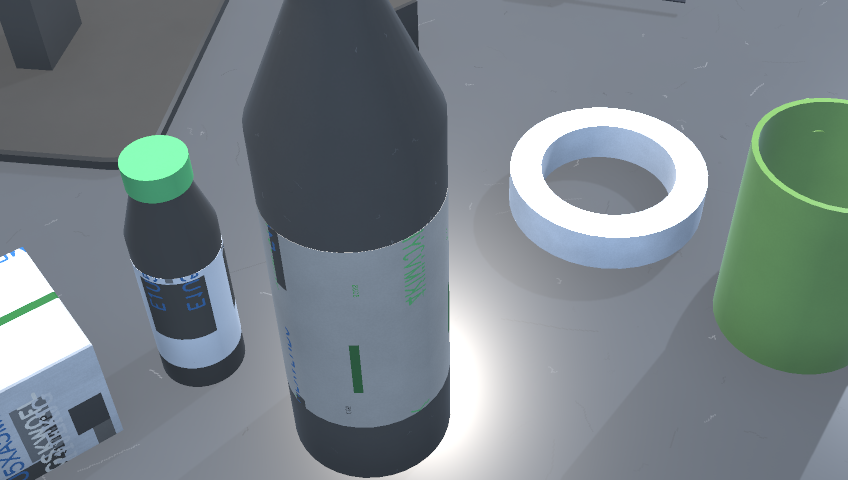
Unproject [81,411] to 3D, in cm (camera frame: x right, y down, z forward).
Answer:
(-15.8, 7.9, 51.1)

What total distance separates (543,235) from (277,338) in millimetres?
156

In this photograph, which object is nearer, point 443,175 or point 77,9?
point 443,175

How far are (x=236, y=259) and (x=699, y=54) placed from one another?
1.126ft

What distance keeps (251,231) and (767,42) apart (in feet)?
1.230

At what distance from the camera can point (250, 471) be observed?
51.9cm

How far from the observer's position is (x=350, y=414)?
48.0 cm

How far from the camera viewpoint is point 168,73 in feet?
2.376

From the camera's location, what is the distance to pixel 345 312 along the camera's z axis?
0.432 m

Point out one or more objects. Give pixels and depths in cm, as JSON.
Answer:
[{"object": "bottle", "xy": [180, 263], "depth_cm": 49.3}]

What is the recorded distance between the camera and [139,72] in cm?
72.6

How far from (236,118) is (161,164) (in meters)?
0.238

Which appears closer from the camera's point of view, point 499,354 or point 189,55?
point 499,354

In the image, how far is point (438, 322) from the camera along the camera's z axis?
466mm

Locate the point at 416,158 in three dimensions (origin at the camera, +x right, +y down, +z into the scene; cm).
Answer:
(-0.3, -2.9, 39.1)

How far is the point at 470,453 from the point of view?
0.523m

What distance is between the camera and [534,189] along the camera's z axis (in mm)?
617

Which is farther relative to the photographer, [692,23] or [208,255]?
[692,23]
